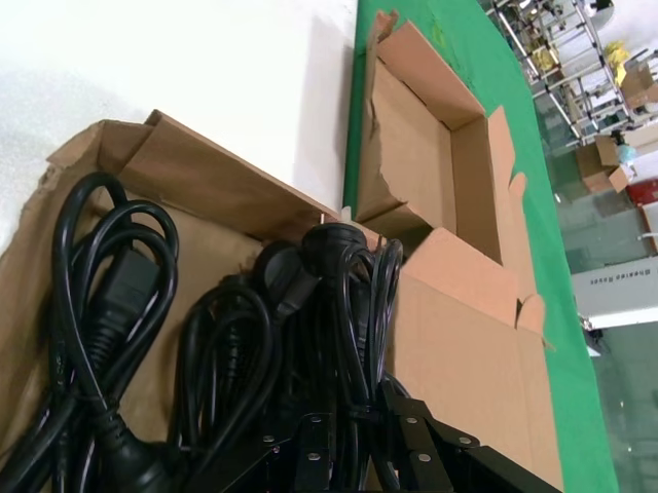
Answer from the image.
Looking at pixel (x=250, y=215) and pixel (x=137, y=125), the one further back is pixel (x=250, y=215).
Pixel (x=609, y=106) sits 457.4 cm from the camera.
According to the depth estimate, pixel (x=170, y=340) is 21.8 cm from the camera.
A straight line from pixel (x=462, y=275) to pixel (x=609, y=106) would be 549.0 cm long.
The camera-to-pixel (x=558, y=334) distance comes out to 62.3 cm.
